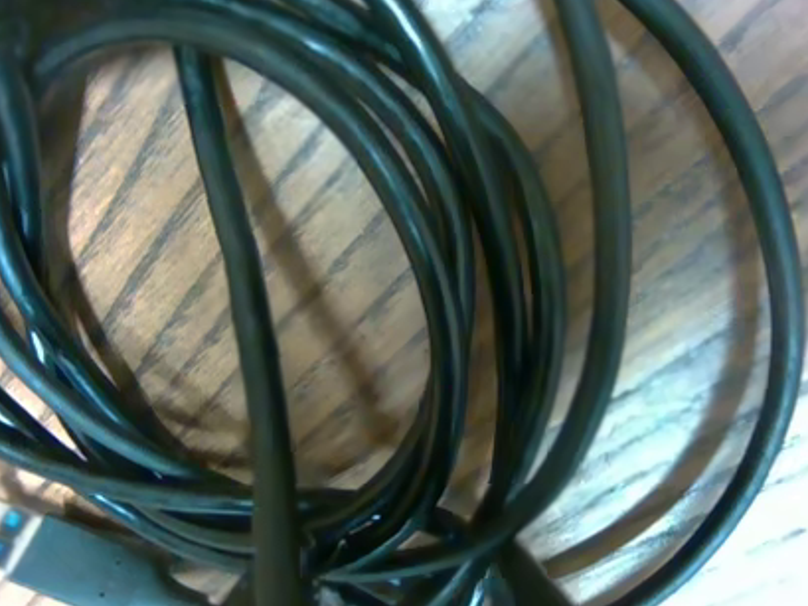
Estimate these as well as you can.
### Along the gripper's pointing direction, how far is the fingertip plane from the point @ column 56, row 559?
1.0 inches.

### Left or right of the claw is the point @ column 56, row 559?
Left.

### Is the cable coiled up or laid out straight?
Loosely coiled

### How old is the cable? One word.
Unknown

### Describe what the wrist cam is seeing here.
A close-up of a dark, glossy cable lying in loops on a surface with wood grain. A dark block-like piece with a bit of blue beside it is partly visible at the lower left. Bright light washes out the lower right, and the loops cast soft shadows.

